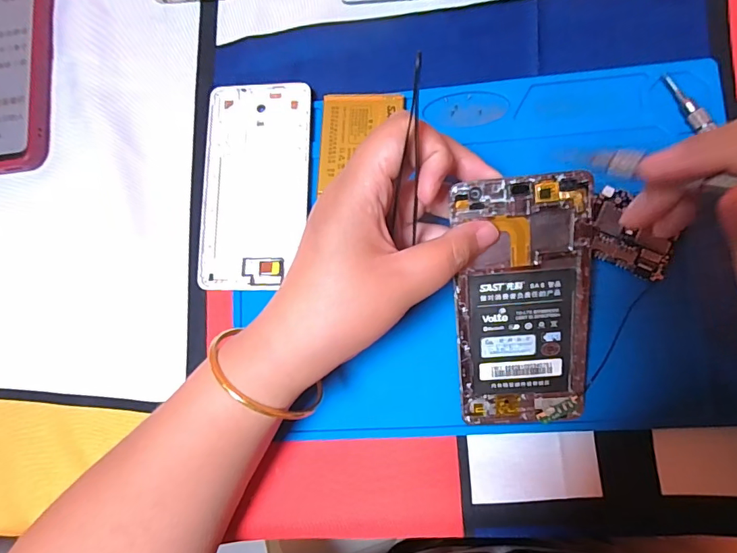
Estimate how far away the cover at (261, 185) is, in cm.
31.0
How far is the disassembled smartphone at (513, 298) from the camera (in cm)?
24.7
